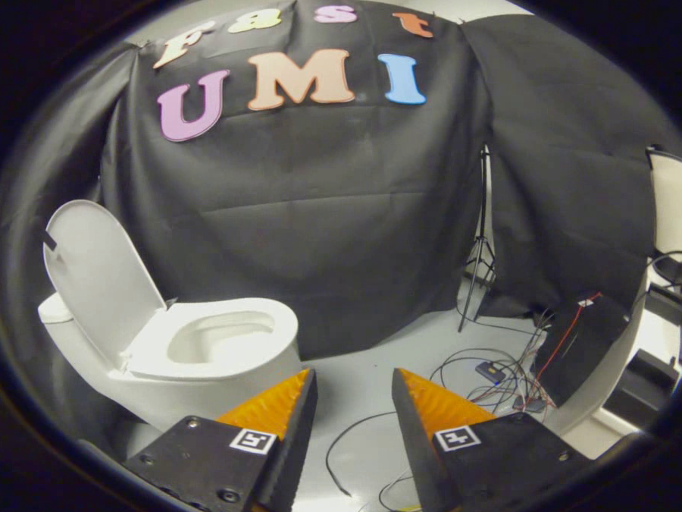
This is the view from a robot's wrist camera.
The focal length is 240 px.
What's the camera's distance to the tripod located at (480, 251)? Roughly 1041 mm
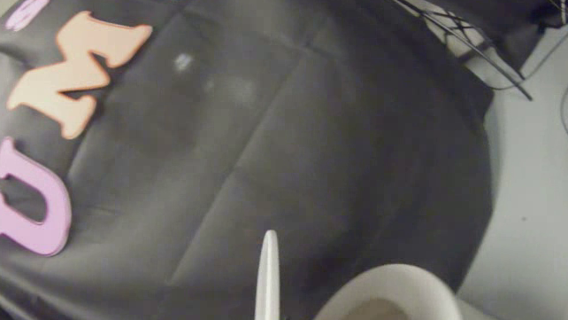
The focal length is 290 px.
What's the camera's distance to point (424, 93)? Roughly 616 mm
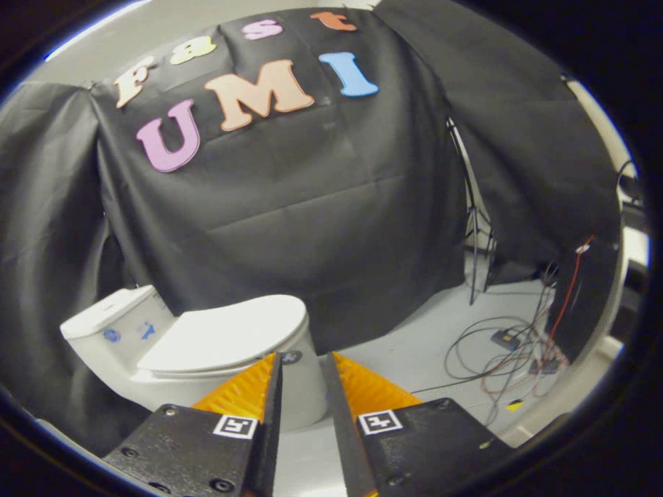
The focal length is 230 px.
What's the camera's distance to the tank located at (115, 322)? Roughly 342 mm
